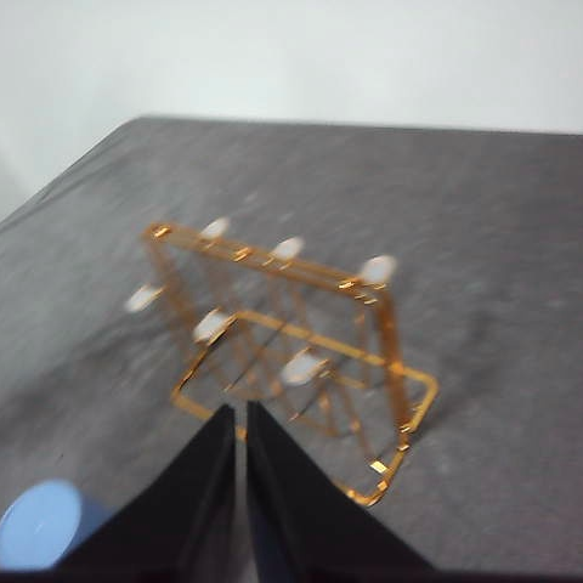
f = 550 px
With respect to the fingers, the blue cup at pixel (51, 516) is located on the left.
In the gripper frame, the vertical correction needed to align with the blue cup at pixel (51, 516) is 17.3 centimeters down.
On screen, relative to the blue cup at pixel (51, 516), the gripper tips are higher.
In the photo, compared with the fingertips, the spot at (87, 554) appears lower.
